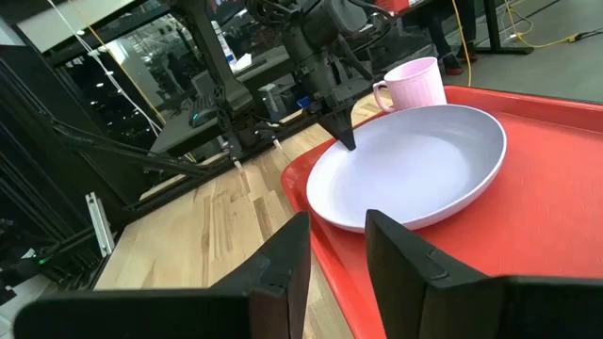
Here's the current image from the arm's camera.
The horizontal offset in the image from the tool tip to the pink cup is 15.6 cm right.
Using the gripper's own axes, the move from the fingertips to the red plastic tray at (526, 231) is 18.6 cm right, 9.1 cm down and 13.9 cm forward.
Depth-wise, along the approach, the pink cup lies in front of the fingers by 40.1 cm.
